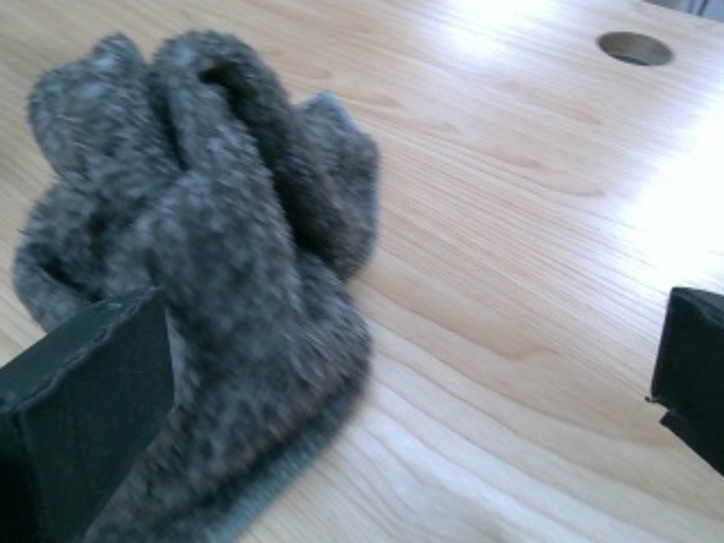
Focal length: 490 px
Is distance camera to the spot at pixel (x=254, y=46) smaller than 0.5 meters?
Yep.
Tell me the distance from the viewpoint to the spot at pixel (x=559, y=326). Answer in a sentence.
The spot at pixel (x=559, y=326) sits 18.2 centimeters from the camera.
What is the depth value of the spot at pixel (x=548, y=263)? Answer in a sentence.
The depth of the spot at pixel (x=548, y=263) is 20.2 centimeters.
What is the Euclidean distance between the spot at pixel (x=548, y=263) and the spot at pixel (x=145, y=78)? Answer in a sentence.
The actual distance between the spot at pixel (x=548, y=263) and the spot at pixel (x=145, y=78) is close to 15.9 centimeters.
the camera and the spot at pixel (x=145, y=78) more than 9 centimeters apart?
Yep.
